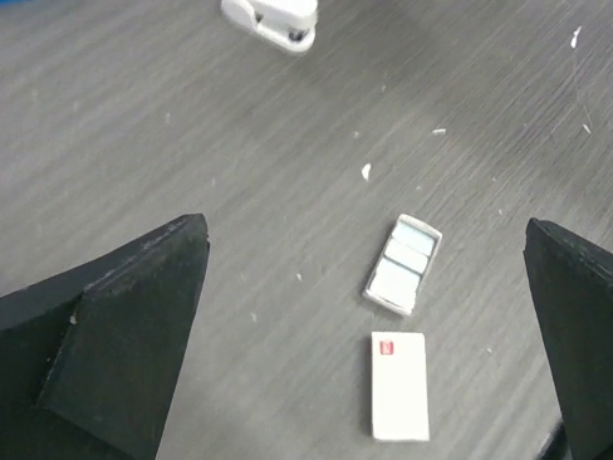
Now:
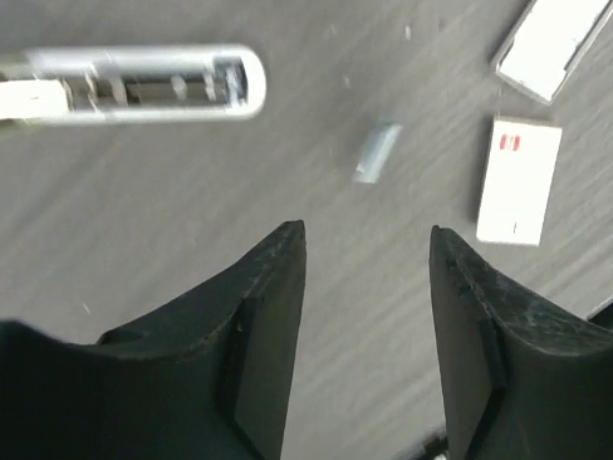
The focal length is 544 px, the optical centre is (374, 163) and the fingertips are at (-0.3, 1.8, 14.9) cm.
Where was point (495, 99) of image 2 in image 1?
[370, 322]
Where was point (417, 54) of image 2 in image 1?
[307, 293]
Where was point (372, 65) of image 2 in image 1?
[273, 304]
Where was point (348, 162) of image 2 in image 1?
[258, 385]
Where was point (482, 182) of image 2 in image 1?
[371, 387]
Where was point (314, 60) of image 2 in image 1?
[228, 302]
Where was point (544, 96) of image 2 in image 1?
[405, 310]
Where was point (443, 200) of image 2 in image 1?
[340, 415]
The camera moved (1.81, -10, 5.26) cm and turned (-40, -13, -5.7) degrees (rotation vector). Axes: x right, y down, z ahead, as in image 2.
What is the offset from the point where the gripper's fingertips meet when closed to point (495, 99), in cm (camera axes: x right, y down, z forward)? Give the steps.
In image 1: (370, 322)
Lens distortion: small
With the camera's turn undone = (370, 322) rotated by (40, 13, 5.7) degrees = (507, -72)
Shift in y = -72 − 99 = -171 px
Pixels from centre = -72 − 163 = -235 px
Depth = (focal length × move down − pixels from centre × move ahead) / shift = (544 × (-10) − (-235) × 5.26) / (-171) = (-5440 − (-1236.1)) / (-171) = -4203.9 / (-171) = 24.6 cm
Right of the camera = (x − centre x) × depth / focal length = (495 − 374) × 24.6 / 544 = 5.5 cm
Down from the camera = (y − centre y) × depth / focal length = (99 − 163) × 24.6 / 544 = -2.9 cm
Offset = (right, down, depth) − fingertips = (5.5, -2.9, 24.6) − (-0.3, 1.8, 14.9) = (5.8, -4.7, 9.7) cm
Would the fingertips close on that exact spot? no
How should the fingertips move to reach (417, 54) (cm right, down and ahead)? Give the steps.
In image 1: (307, 293)
Lens distortion: small
With the camera's turn undone = (307, 293) rotated by (40, 13, 5.7) degrees = (443, -111)
Shift in y = -111 − 54 = -165 px
Pixels from centre = -111 − 163 = -274 px
Depth = (focal length × move down − pixels from centre × move ahead) / shift = (544 × (-10) − (-274) × 5.26) / (-165) = (-5440 − (-1441.24)) / (-165) = -3998.76 / (-165) = 24.2 cm
Right of the camera = (x − centre x) × depth / focal length = (417 − 374) × 24.2 / 544 = 1.9 cm
Down from the camera = (y − centre y) × depth / focal length = (54 − 163) × 24.2 / 544 = -4.8 cm
Offset = (right, down, depth) − fingertips = (1.9, -4.8, 24.2) − (-0.3, 1.8, 14.9) = (2.2, -6.6, 9.3) cm
Would the fingertips close on that exact spot? no
